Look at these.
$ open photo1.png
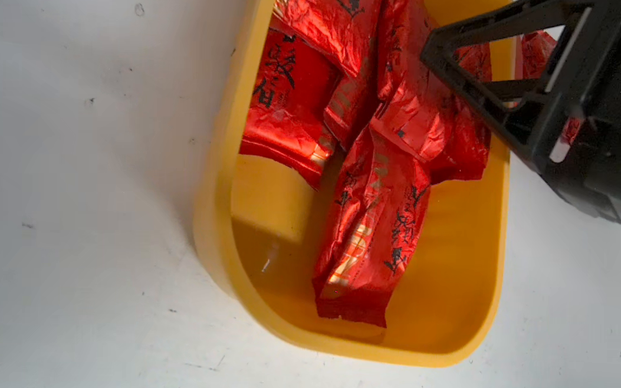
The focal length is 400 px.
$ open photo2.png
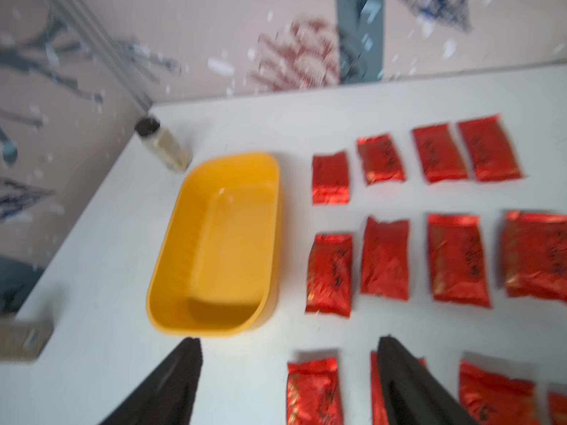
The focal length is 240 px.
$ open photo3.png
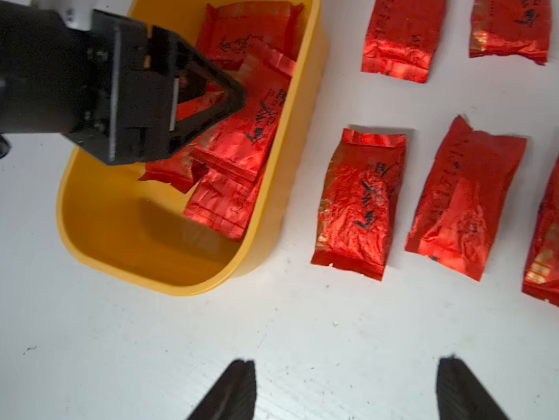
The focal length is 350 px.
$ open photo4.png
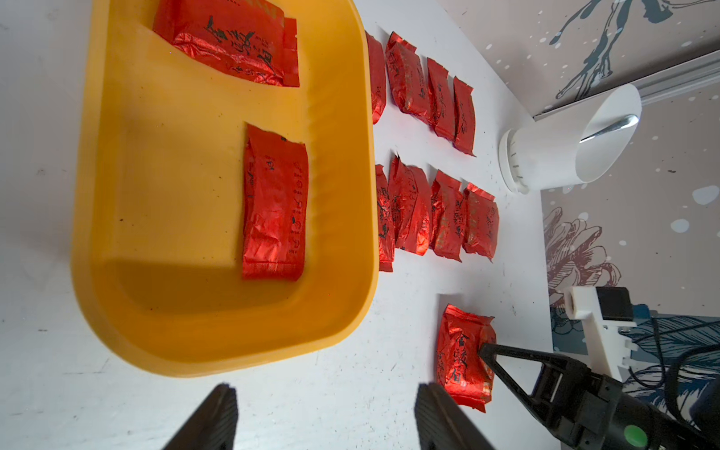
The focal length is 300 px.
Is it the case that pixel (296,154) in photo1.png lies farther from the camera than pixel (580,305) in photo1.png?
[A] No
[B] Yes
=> A
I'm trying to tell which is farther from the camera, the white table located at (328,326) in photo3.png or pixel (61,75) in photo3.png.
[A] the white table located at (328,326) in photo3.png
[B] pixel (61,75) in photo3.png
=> A
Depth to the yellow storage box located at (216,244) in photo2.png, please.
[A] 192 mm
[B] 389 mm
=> B
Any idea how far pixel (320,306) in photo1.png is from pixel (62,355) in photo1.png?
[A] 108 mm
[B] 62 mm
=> A
